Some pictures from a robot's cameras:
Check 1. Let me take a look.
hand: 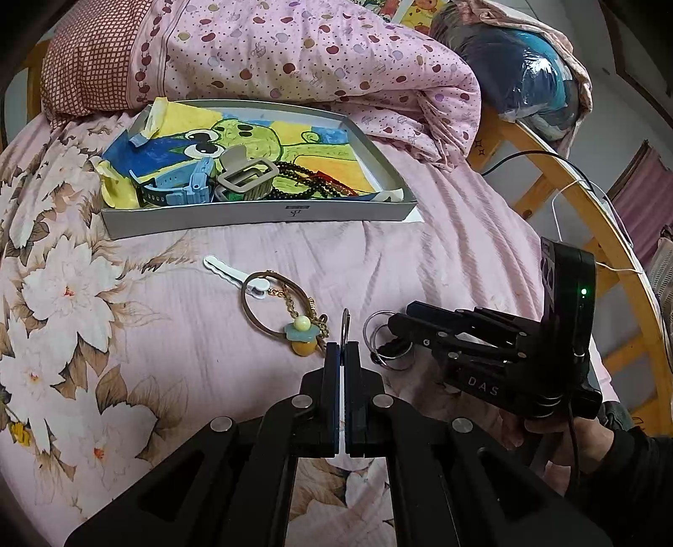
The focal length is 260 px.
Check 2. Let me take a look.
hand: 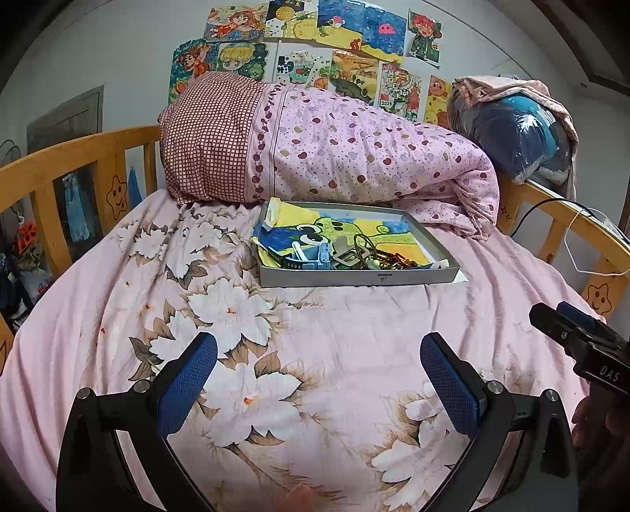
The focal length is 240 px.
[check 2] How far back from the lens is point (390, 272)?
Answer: approx. 0.35 m
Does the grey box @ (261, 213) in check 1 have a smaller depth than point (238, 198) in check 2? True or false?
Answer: true
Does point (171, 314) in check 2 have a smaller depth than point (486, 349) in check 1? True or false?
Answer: false
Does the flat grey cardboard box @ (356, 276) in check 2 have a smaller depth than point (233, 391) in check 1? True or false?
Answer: false
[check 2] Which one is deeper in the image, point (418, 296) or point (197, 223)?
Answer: point (197, 223)
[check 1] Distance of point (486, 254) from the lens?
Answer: approx. 0.35 m
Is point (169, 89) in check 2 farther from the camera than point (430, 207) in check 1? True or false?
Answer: true
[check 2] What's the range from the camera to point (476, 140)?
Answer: approx. 0.60 m
